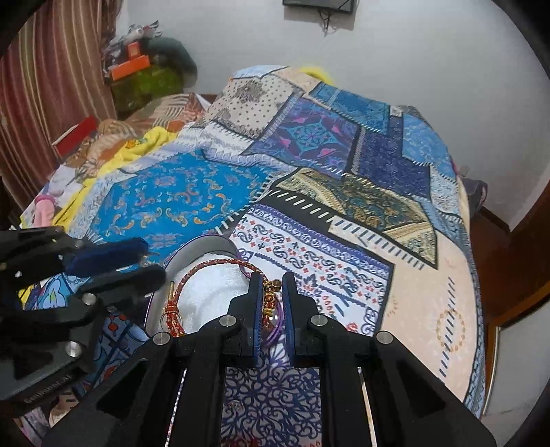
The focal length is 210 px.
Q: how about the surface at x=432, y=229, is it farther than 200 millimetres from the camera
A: Yep
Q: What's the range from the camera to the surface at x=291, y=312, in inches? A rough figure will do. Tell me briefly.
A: The estimated depth of the surface at x=291, y=312 from the camera is 3 inches.
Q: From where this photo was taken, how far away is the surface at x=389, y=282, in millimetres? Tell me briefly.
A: Measured from the camera, the surface at x=389, y=282 is 188 millimetres away.
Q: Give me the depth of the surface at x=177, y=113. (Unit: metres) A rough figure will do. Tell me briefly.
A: In camera coordinates, the surface at x=177, y=113 has a depth of 0.81 metres.
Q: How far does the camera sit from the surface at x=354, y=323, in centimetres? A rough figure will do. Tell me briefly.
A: The camera is separated from the surface at x=354, y=323 by 16 centimetres.
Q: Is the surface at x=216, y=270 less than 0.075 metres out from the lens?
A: Nope
